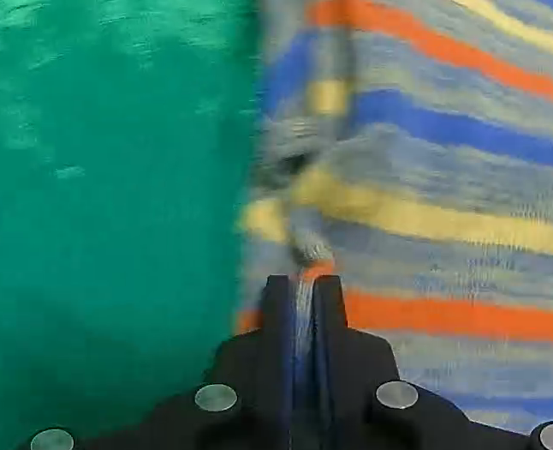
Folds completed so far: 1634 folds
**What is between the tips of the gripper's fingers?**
A folded edge of striped knitted fabric is between the fingertips.

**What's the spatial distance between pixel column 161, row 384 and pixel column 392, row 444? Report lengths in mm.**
52 mm

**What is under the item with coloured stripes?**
A green surface

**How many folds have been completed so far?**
1634 folds have been completed so far.

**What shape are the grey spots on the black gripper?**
The grey spots are round.

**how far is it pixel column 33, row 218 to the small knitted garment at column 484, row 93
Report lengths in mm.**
119 mm

